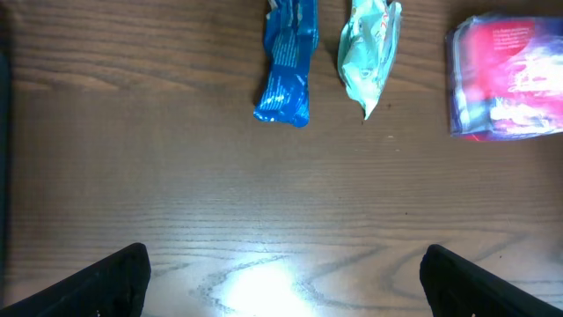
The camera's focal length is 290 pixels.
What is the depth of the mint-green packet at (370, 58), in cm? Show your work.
Actual size ≈ 5.8 cm
Edges: (338, 52), (393, 63)
Apparent size = √((393 - 338)² + (63 - 52)²) = 56 px
Distance from the camera = focal length × actual size / apparent size = 290 × 5.8 / 56 = 30.0 cm
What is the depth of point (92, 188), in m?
0.285
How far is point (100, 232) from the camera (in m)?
0.288
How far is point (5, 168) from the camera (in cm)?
27.2
